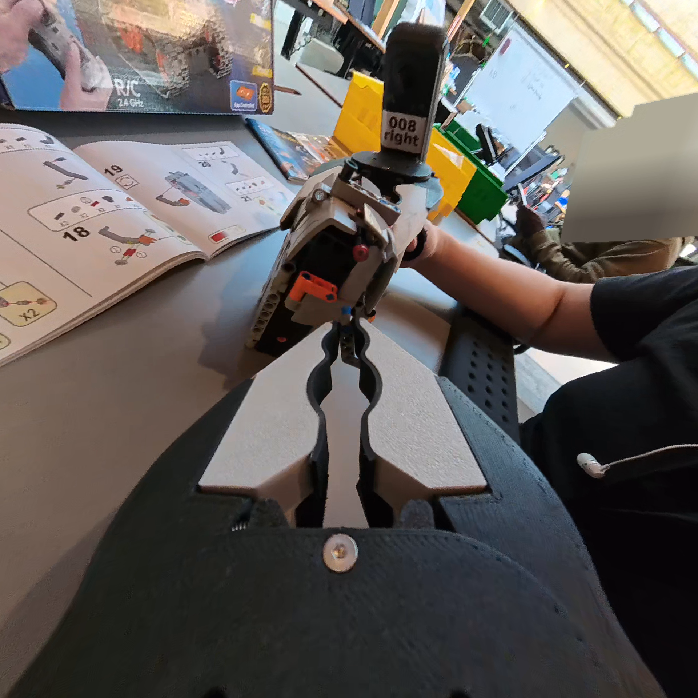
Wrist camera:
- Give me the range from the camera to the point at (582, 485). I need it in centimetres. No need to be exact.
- Approximately 25 cm.
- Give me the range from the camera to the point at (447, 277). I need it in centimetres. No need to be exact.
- Approximately 37 cm.
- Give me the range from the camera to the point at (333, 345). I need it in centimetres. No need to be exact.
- Approximately 13 cm.
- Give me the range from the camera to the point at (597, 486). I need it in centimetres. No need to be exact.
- Approximately 24 cm.
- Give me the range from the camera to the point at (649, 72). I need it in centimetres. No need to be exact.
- Approximately 437 cm.
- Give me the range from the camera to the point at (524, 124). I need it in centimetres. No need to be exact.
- Approximately 308 cm.
